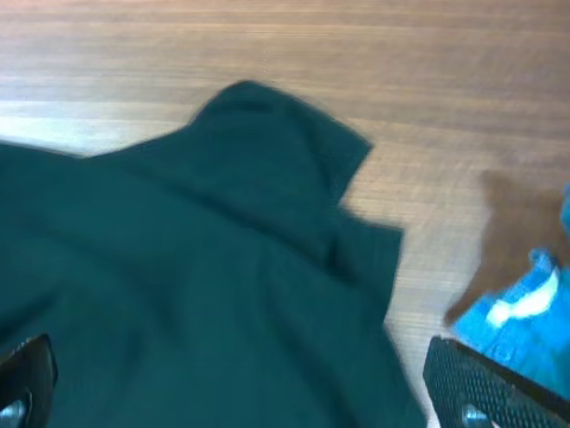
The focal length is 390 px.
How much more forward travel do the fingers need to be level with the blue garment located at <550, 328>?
4.0 in.
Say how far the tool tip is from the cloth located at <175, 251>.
6.9 in.
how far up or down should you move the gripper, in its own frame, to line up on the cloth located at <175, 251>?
Down 2.4 in.
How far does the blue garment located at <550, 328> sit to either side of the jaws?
Right 6.8 in.
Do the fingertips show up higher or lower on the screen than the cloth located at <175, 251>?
Lower.
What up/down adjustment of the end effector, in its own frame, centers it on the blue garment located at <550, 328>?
Down 3.2 in.
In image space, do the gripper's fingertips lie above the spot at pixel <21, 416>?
Yes.
